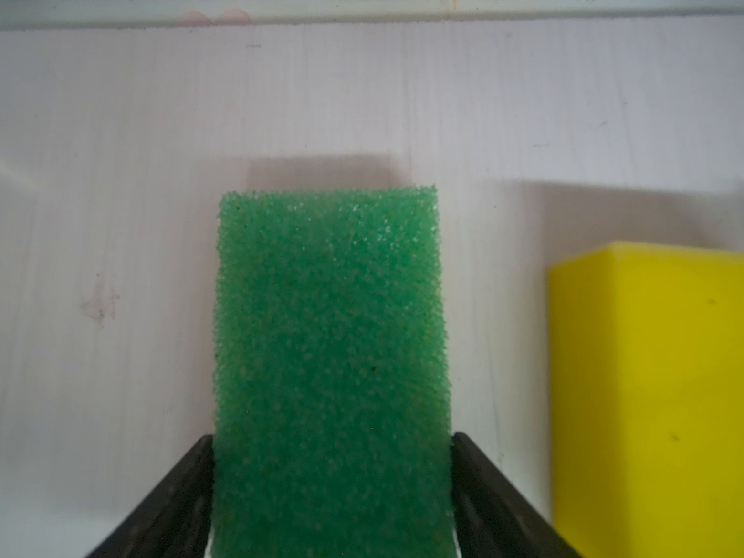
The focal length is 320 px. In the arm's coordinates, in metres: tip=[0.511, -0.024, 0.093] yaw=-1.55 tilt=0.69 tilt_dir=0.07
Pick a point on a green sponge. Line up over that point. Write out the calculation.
Green sponge: at (332, 442)
Going straight down, the gripper lands at: (332, 458)
Offset right in the image ≈ 0.000 m
Offset up in the image ≈ 0.007 m
Image right, in the arm's axes = (cos(yaw), sin(yaw)) = (cos(-1.55), sin(-1.55)) = (0.021, -1.000)
Image up, in the arm's axes = (-sin(yaw), cos(yaw)) = (1.000, 0.021)
Move = offset right × image right + offset up × image up = 0.000 × (0.021, -1.000) + 0.007 × (1.000, 0.021) = (0.007, 0.000) m
Goal = tip + move = (0.511, -0.024) + (0.007, 0.000) = (0.518, -0.024) m
Length of the move = √(0.007² + 0.000²) = 0.007 m
Lined up to begin with (within 0.02 m)? 0.007 < 0.02, so yes
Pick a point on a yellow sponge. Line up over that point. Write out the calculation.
Yellow sponge: at (678, 326)
Going straight down, the gripper lands at: (332, 458)
Offset right in the image ≈ 0.090 m
Offset up in the image ≈ 0.034 m
Image right, in the arm's axes = (cos(yaw), sin(yaw)) = (cos(-1.55), sin(-1.55)) = (0.021, -1.000)
Image up, in the arm's axes = (-sin(yaw), cos(yaw)) = (1.000, 0.021)
Move = offset right × image right + offset up × image up = 0.090 × (0.021, -1.000) + 0.034 × (1.000, 0.021) = (0.036, -0.089) m
Goal = tip + move = (0.511, -0.024) + (0.036, -0.089) = (0.547, -0.113) m
Length of the move = √(0.036² + (-0.089)²) = 0.096 m
Lined up to begin with (within 0.02 m)? 0.096 ≥ 0.02, so no
